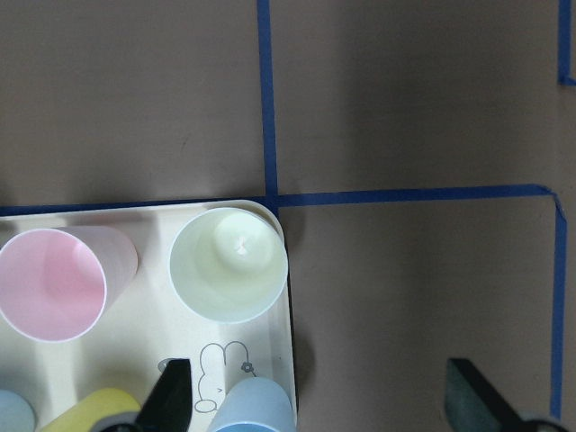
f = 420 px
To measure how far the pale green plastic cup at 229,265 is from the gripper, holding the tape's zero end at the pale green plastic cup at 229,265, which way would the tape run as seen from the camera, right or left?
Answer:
right
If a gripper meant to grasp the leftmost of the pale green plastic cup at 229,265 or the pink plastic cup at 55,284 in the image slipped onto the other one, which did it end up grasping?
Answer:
the pale green plastic cup
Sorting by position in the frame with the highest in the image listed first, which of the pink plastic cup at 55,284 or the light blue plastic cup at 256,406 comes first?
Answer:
the pink plastic cup
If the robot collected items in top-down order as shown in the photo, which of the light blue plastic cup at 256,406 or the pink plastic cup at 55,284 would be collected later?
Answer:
the light blue plastic cup
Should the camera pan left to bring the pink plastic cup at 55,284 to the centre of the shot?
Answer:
yes
